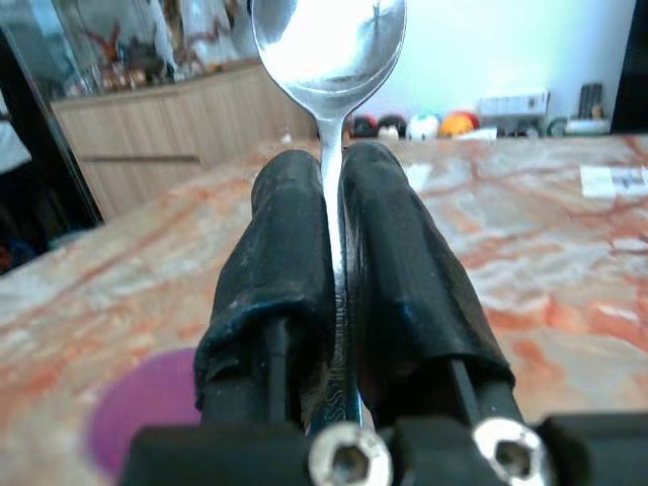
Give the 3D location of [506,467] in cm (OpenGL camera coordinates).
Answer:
(2.6, -3.2, -5.6)

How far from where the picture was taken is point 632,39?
2.825ft

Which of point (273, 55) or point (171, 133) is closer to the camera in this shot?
point (273, 55)

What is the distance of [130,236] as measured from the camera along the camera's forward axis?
2.300ft

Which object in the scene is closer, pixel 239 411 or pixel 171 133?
pixel 239 411

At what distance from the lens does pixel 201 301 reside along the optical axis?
457 millimetres

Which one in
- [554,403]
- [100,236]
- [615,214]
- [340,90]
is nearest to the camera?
[340,90]

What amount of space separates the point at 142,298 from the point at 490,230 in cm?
41.9

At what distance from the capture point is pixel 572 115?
1.129 m

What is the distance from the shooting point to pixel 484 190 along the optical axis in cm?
57.9

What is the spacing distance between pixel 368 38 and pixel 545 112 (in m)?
1.200

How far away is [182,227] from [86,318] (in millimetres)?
243

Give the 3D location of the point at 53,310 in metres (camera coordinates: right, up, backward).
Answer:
(-0.329, -0.088, -0.510)

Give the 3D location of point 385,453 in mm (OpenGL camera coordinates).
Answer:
(9, -29, -55)

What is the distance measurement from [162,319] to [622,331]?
41.7 cm

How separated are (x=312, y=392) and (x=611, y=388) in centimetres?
27.5

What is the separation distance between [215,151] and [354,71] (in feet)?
3.402

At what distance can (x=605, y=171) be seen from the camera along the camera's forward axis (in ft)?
1.829

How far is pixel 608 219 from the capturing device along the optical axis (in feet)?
1.458

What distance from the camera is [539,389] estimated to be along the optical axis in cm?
27.2

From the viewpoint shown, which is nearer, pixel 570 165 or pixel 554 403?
pixel 554 403

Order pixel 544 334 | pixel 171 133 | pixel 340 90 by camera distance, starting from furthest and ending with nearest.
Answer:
pixel 171 133, pixel 544 334, pixel 340 90

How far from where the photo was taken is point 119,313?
18.51 inches
